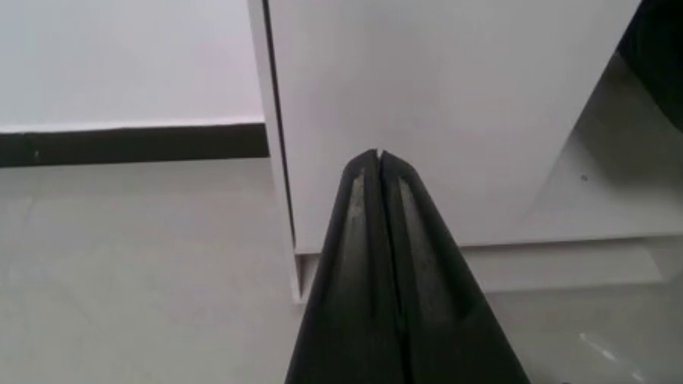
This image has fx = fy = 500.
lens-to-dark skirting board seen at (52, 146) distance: 58.4 cm
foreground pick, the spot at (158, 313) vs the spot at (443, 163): the spot at (443, 163)
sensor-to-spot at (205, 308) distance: 51.7 cm
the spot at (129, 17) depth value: 48.0 cm
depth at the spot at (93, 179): 60.2 cm
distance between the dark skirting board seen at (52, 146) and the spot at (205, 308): 27.8 cm
